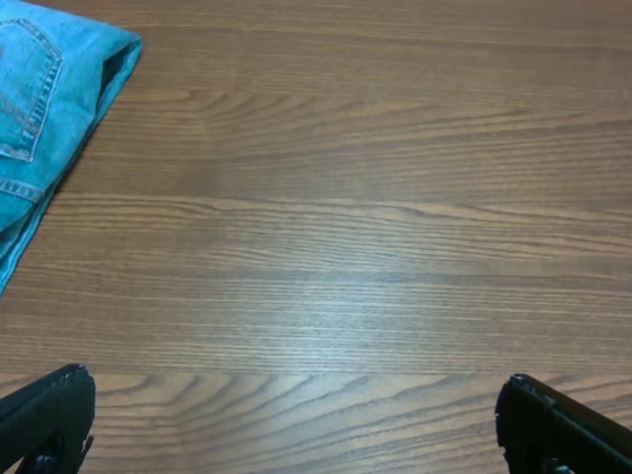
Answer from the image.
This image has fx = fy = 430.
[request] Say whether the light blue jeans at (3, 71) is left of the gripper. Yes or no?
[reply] yes
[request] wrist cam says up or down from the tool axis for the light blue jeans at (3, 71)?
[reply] up
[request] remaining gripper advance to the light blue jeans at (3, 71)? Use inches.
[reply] 12.9 inches
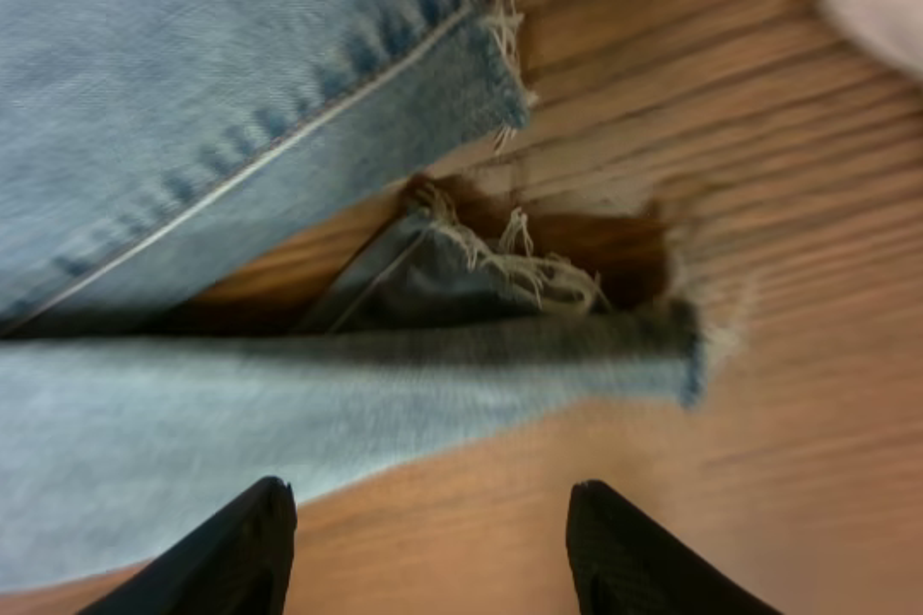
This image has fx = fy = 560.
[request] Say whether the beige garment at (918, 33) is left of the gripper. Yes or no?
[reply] no
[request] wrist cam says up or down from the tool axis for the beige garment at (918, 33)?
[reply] up
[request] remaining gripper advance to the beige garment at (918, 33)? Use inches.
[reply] 1.1 inches
